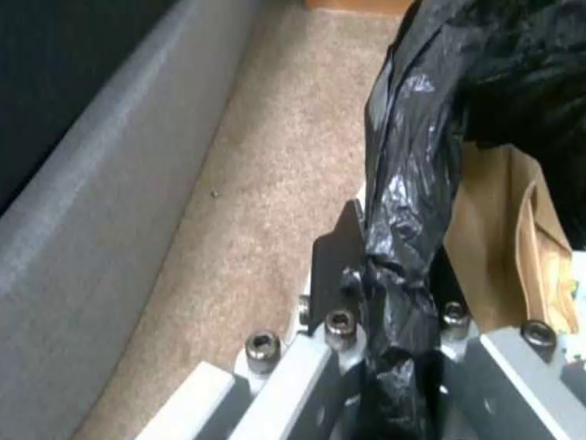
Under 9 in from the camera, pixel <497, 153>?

Yes.

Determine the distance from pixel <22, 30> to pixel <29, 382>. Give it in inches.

8.7

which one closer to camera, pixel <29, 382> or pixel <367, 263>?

pixel <367, 263>

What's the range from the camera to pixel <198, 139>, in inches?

22.6

